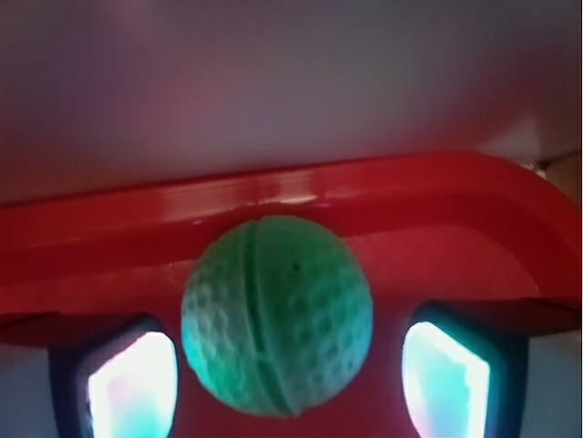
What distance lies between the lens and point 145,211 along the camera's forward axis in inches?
3.24

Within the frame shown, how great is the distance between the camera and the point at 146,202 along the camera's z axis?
8.3 centimetres

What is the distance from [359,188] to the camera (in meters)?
0.085

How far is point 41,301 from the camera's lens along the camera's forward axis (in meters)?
0.092

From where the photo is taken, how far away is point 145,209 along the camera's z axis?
8.2 cm
